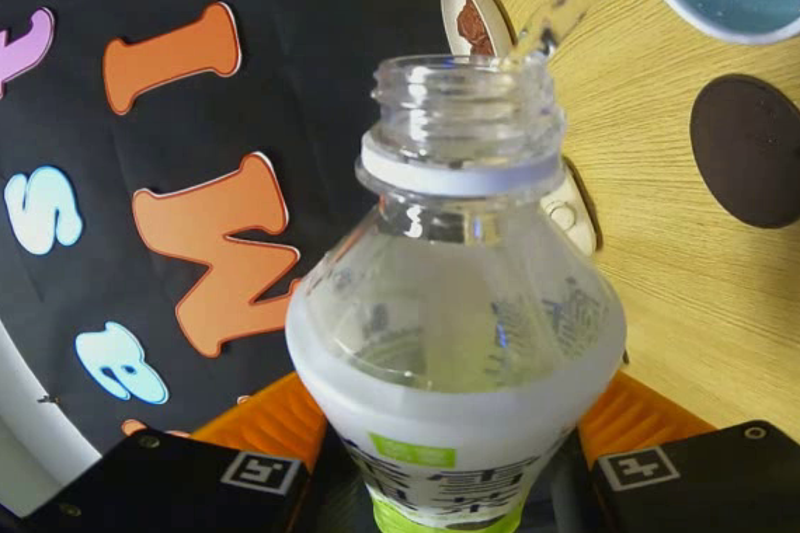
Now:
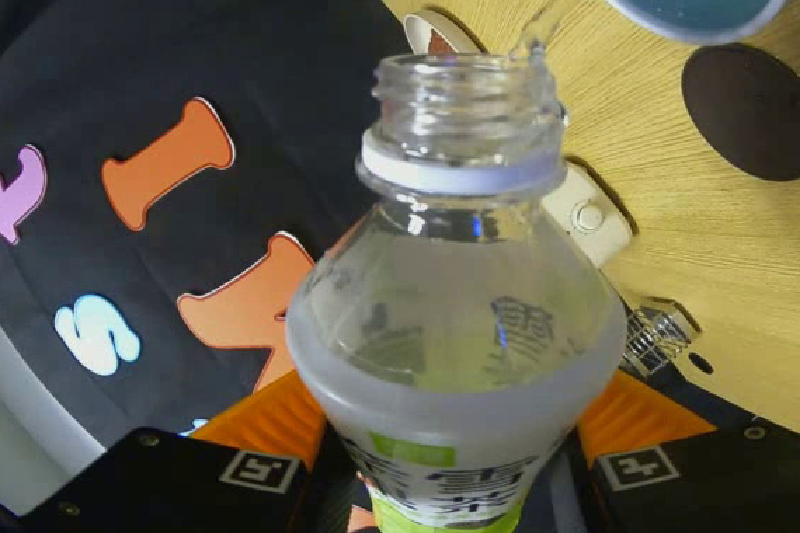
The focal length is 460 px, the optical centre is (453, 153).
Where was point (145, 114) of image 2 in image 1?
[166, 6]
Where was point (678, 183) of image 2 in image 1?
[657, 207]
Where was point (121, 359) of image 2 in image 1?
[57, 241]
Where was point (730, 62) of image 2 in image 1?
[746, 96]
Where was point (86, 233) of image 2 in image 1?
[69, 106]
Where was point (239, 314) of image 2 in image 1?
[190, 224]
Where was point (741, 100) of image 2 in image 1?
[746, 138]
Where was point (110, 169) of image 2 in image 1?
[114, 49]
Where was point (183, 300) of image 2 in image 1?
[139, 195]
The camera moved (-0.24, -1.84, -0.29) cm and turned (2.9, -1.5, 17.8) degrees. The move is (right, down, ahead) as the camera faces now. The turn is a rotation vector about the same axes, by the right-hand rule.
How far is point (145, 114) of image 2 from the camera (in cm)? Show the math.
Match in image 1: (166, 6)
Lens distortion: too large to triangulate
Estimated depth ≈ 74.3 cm
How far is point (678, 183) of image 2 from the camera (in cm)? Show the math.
Match in image 1: (657, 207)
Lens distortion: too large to triangulate
Estimated depth ≈ 35.3 cm
